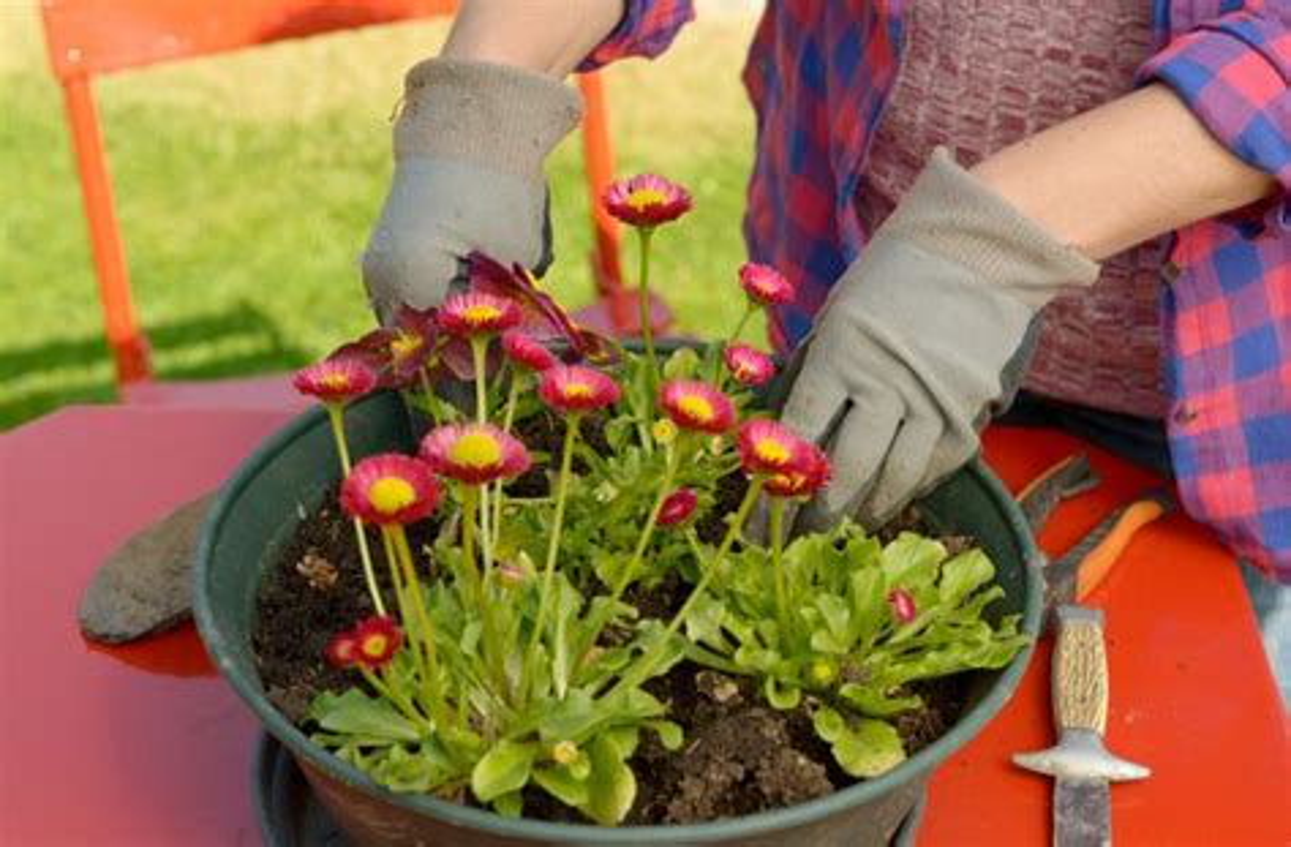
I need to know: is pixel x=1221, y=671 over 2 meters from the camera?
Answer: no
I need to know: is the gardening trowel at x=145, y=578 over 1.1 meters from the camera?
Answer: yes
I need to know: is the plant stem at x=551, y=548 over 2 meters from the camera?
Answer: no
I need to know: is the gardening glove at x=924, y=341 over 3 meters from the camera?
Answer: no
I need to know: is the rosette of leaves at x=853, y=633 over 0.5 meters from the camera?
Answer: yes
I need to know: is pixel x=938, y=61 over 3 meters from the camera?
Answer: no
